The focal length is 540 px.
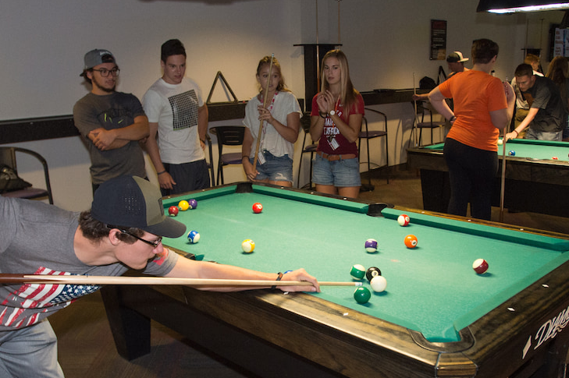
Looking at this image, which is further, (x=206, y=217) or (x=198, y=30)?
(x=198, y=30)

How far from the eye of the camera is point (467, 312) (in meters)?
1.53

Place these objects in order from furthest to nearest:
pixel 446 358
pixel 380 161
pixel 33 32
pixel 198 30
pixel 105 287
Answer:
1. pixel 380 161
2. pixel 198 30
3. pixel 33 32
4. pixel 105 287
5. pixel 446 358

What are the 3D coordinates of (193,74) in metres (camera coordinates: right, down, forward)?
(-0.97, -1.20, 5.92)

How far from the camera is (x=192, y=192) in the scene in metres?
3.34

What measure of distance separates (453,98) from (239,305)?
9.10 ft

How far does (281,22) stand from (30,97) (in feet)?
10.1

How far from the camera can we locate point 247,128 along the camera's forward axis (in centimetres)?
412

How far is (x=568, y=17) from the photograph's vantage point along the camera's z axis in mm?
6962

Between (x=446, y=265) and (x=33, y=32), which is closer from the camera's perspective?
(x=446, y=265)

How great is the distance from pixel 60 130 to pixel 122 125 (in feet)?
5.06

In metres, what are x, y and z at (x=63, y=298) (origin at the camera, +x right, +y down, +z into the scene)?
(-0.70, 0.35, 1.70)

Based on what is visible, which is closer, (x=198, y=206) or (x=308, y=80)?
(x=198, y=206)

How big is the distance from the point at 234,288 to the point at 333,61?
241cm

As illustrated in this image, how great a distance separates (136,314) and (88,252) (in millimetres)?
1511

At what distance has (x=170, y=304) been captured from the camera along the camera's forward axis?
2.35m

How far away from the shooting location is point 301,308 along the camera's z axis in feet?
5.27

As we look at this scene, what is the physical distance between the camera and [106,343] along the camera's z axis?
3215mm

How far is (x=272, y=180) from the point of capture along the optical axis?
4.02 m

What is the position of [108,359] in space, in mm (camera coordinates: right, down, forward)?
(-994, 974, 3005)

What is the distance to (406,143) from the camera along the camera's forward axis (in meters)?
8.69

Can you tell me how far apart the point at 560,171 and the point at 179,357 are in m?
3.18

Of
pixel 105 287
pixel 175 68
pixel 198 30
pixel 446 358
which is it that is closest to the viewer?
pixel 446 358
